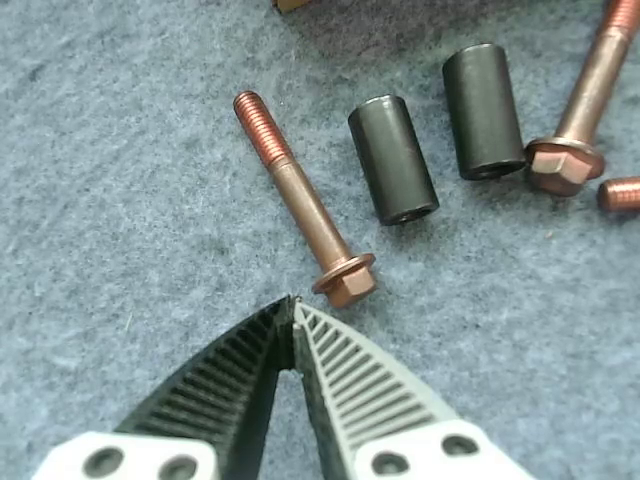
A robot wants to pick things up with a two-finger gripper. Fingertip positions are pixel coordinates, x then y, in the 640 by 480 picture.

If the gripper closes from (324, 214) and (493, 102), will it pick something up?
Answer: No

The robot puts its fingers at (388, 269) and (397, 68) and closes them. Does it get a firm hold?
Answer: No

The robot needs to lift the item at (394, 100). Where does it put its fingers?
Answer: [[330, 93], [461, 246]]

